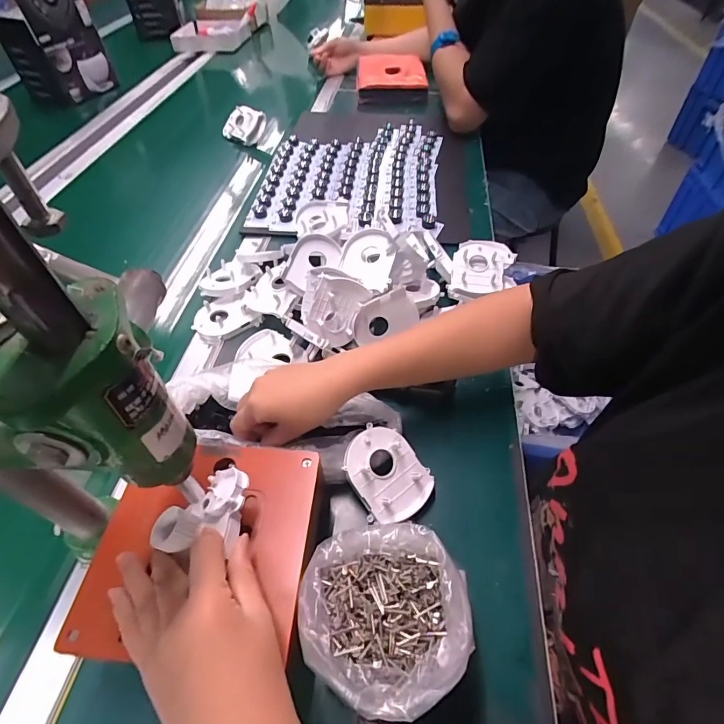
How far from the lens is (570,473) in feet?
0.92

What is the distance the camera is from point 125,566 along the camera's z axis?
0.906 ft

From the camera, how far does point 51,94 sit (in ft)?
3.34

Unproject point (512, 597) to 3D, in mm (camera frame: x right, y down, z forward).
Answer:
(121, 190, 342)

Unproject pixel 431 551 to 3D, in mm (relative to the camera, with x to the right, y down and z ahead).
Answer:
(48, 131, 292)

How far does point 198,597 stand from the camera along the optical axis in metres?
0.23

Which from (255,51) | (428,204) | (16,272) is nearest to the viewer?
(16,272)

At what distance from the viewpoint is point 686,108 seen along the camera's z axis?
1750 millimetres

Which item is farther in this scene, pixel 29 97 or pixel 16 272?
pixel 29 97

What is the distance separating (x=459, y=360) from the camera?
404 millimetres

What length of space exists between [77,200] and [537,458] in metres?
1.16

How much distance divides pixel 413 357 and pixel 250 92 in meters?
1.66

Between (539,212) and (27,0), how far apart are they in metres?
1.19

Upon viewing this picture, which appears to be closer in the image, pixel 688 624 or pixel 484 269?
pixel 688 624

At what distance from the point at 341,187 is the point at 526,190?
1.582ft

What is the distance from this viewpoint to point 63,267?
0.790 feet

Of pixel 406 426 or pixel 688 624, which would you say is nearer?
pixel 688 624

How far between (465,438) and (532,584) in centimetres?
14.2

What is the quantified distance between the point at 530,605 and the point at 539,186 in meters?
0.91

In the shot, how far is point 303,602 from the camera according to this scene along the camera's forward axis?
0.932ft

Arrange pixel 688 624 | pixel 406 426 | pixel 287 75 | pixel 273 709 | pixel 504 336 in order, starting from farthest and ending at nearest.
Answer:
pixel 287 75 → pixel 406 426 → pixel 504 336 → pixel 273 709 → pixel 688 624

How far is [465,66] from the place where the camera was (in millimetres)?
789

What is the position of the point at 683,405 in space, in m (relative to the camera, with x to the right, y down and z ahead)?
(0.185, 0.025, 0.243)
